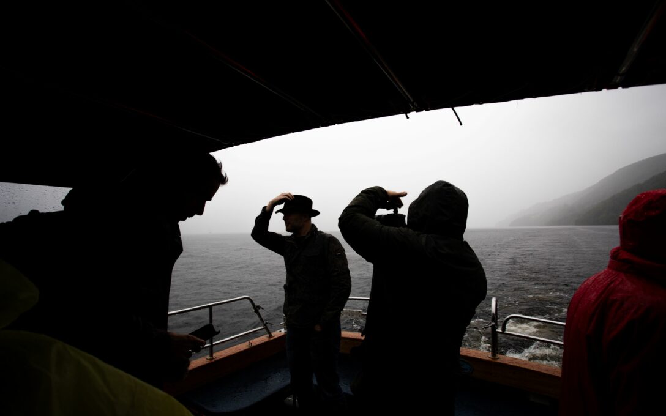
What is the distance between the camera and the wide-brim hat seen at <299, 205>? (in centimetres) Format: JSON
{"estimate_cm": 261}
Now find how far the wide-brim hat seen at <299, 205> is from the silhouetted man in hat seen at <310, 298>. (in centimetres) Format: JSON
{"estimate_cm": 75}
Compare the depth of the surface at <306, 275> and the surface at <627, 262>. Which is farther? Format: JSON
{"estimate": "surface at <306, 275>"}
Camera distance of the silhouetted man in hat seen at <310, 298>? (in centimetres) Format: JSON
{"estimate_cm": 234}
